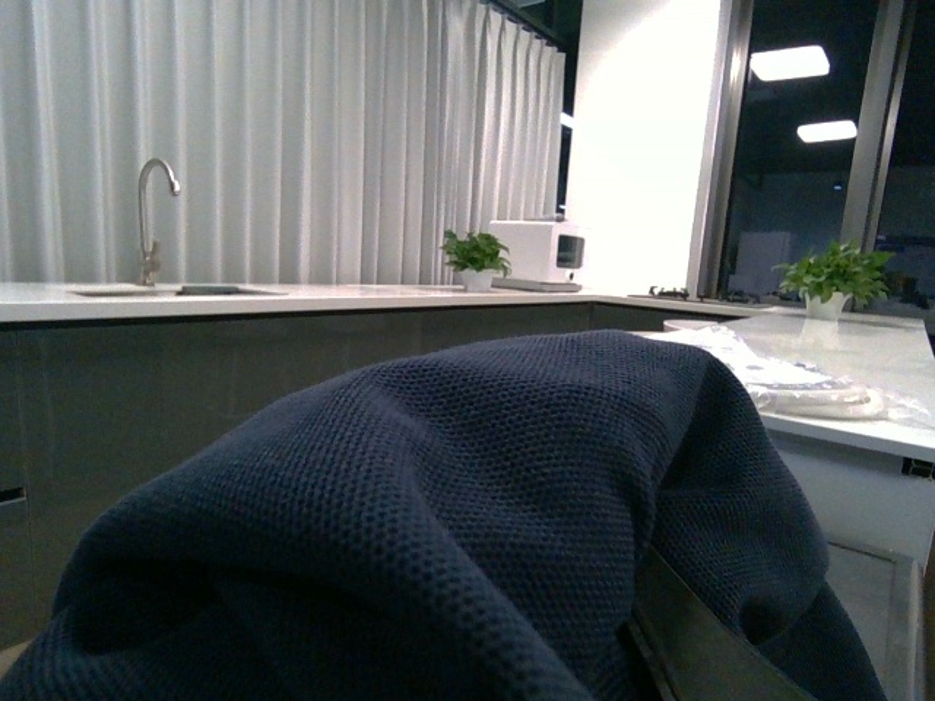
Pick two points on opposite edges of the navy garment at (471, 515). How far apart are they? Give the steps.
Physical span ≈ 11.1 cm
Edge pixels: (104, 515), (813, 515)
Apparent span = 813 − 104 = 709 px
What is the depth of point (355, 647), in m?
0.062
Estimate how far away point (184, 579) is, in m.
0.071
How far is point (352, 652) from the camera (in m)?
0.062
